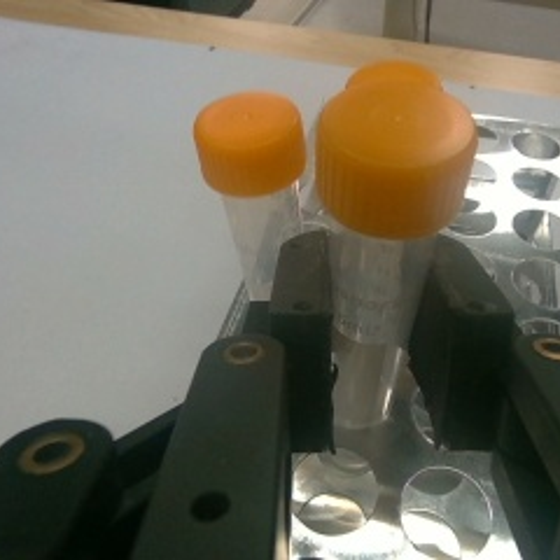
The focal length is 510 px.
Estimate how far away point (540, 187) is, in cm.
17.6
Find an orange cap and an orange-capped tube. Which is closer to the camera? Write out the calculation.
Orange cap: at (248, 124), depth ~ 9.5 cm
Orange-capped tube: at (397, 138), depth ~ 6.5 cm
Comparison: 6.5 < 9.5
Answer: orange-capped tube
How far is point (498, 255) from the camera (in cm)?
15.2
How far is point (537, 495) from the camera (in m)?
0.071
